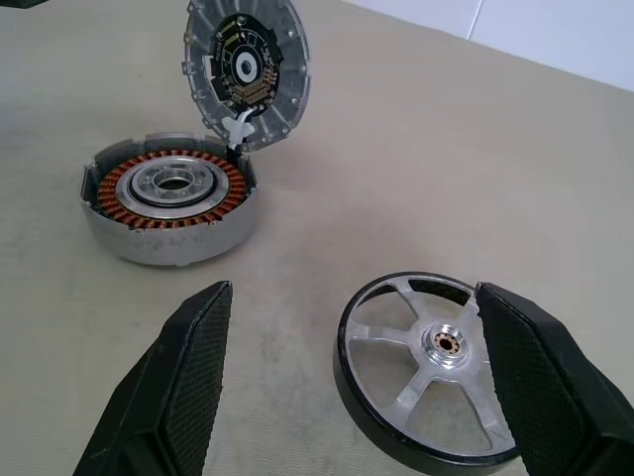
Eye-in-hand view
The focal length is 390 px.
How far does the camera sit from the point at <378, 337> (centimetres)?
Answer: Roughly 16.0 centimetres
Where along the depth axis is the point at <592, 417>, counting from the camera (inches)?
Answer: Roughly 2.4 inches
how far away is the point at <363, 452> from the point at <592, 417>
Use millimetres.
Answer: Roughly 108 millimetres
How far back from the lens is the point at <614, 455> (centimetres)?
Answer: Roughly 6.1 centimetres
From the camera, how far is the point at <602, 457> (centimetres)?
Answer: Roughly 6.1 centimetres
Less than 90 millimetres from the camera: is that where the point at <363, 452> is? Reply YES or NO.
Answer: NO
